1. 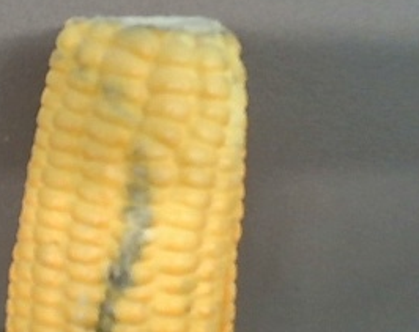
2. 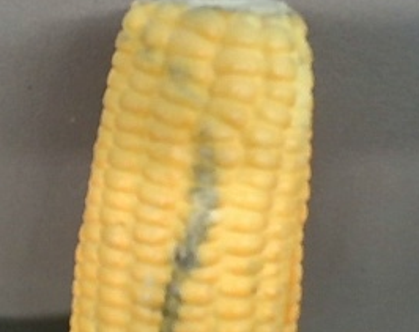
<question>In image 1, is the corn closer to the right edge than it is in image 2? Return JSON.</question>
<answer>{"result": "no"}</answer>
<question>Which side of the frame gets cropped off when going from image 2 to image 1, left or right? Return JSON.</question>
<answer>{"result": "left"}</answer>
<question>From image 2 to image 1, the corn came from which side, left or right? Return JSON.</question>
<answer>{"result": "right"}</answer>
